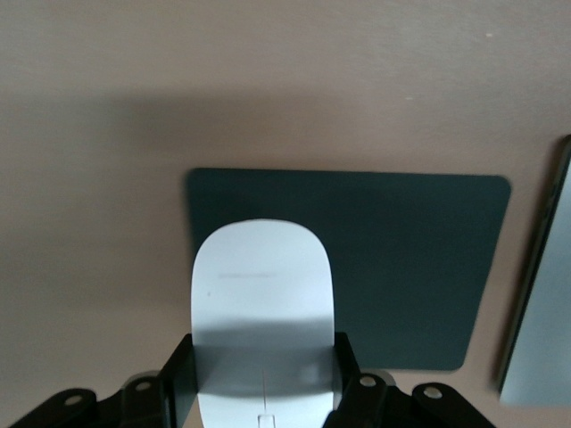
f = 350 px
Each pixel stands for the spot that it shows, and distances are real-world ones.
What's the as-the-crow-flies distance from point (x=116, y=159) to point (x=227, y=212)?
75 millimetres.
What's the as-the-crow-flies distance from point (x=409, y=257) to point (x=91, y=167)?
213 millimetres.
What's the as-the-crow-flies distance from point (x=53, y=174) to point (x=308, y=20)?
179 millimetres.
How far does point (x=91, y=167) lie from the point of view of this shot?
213 millimetres.
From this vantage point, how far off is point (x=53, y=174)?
216 millimetres.
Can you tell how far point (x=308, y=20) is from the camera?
179 millimetres.
